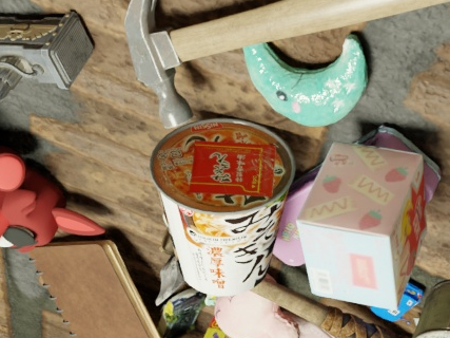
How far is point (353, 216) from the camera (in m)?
0.752
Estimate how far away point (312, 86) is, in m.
0.758
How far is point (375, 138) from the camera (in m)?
0.867
